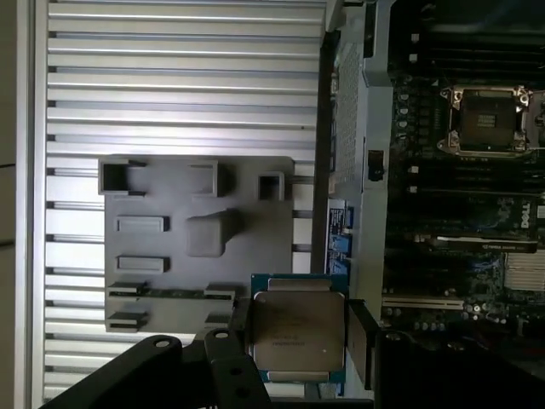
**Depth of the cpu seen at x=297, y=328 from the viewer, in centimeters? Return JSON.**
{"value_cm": 15.7}

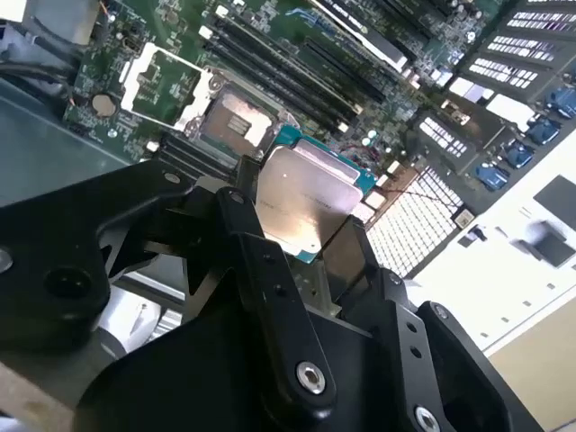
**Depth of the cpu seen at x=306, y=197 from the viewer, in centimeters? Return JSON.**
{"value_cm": 14.0}

